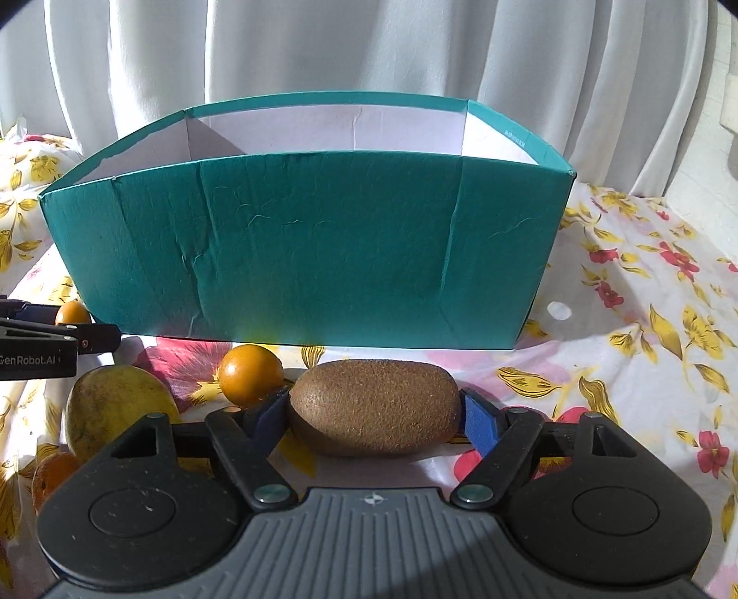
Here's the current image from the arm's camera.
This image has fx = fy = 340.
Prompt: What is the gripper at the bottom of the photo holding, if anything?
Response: It is holding a brown, oval object that looks like a kiwi.

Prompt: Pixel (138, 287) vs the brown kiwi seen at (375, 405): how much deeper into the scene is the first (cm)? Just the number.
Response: 4.3

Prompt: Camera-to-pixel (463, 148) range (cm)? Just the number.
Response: 29.1

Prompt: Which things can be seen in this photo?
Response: There is a teal box, a brown oval object, a yellowish fruit, small orange fruits, a floral cloth, a pale curtain and black gripper parts.

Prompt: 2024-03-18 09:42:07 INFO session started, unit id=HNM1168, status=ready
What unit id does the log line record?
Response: The unit id recorded is HNM1168.

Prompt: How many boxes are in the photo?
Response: There is one box.

